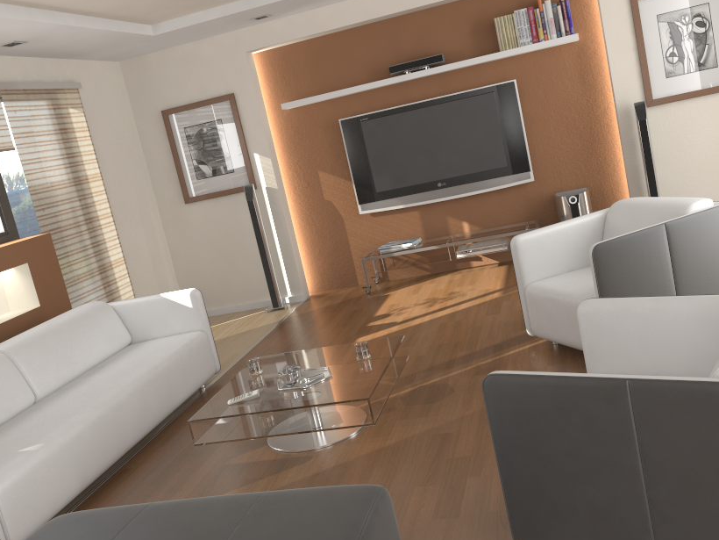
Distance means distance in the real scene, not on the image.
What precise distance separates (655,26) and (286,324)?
3.79 metres

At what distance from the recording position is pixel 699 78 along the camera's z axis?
6.08 metres

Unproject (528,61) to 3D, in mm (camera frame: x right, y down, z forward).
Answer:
(1437, -1777, 6588)

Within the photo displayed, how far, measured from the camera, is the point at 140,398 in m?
4.31

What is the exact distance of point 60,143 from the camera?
6.09 metres

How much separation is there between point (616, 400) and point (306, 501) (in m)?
1.02

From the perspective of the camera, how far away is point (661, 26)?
19.9 feet

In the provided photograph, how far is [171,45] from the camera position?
22.6 feet

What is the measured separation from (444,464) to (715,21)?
4490mm

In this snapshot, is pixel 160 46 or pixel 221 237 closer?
pixel 160 46

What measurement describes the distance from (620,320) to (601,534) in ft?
2.71

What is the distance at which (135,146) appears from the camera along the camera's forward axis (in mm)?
7204

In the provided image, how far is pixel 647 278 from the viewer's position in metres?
3.91

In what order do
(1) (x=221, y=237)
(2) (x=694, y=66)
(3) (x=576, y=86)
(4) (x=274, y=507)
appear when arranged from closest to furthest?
(4) (x=274, y=507) → (2) (x=694, y=66) → (3) (x=576, y=86) → (1) (x=221, y=237)

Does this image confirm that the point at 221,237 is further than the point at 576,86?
Yes

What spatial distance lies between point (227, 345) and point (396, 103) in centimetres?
260

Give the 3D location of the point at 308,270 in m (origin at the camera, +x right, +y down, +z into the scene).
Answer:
(-0.49, 0.00, 7.48)

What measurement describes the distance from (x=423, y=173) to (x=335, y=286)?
1.40 m

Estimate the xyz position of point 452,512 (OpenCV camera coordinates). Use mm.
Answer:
(346, 904, 2922)

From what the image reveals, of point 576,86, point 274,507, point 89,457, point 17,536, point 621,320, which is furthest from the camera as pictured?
point 576,86

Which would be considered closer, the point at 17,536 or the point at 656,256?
the point at 17,536

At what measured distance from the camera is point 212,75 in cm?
699

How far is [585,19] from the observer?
641 centimetres
